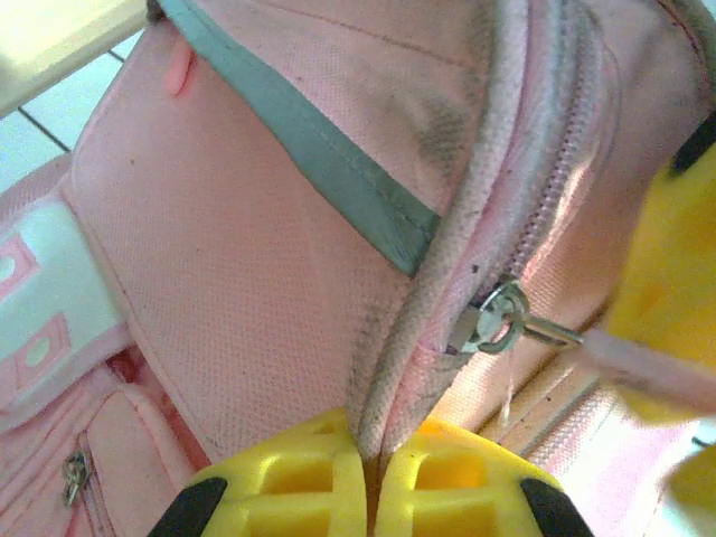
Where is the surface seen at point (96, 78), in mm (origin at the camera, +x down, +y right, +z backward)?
(-183, -246, -416)

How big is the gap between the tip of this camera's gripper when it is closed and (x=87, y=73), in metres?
0.47

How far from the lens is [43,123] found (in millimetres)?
392

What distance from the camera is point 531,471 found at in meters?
0.07

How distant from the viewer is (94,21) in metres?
0.44

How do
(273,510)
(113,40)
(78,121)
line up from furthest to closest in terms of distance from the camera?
(113,40) > (78,121) > (273,510)

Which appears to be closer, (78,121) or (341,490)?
(341,490)

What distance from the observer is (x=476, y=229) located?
73 mm

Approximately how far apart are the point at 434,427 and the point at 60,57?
0.53m

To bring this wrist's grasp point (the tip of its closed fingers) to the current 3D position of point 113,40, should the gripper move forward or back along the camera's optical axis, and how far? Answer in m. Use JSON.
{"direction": "forward", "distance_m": 0.353}

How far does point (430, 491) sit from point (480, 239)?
3.9 centimetres

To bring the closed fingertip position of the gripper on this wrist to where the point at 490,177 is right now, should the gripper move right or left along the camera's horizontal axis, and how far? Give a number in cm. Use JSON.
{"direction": "right", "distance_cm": 2.1}

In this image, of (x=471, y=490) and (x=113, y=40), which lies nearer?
(x=471, y=490)

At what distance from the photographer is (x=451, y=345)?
0.241 feet

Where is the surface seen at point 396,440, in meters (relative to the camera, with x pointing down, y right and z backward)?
(0.029, 0.007, -0.076)

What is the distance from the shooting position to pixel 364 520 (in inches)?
2.17

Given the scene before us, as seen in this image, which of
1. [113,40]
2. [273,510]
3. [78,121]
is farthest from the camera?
[113,40]

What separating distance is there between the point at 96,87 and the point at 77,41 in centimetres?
7.4

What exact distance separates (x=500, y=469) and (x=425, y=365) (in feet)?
0.06

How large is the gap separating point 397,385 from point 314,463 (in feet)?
0.06

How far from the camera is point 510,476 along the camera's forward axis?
65 mm

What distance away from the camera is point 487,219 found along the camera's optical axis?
2.88 inches

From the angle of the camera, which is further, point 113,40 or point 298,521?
point 113,40

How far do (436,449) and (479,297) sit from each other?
0.086 ft

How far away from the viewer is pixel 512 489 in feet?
0.20

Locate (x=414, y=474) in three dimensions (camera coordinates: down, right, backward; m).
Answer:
(0.031, 0.009, -0.067)

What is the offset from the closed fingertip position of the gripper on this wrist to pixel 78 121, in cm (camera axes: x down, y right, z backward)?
(-16.7, -24.8, -29.6)
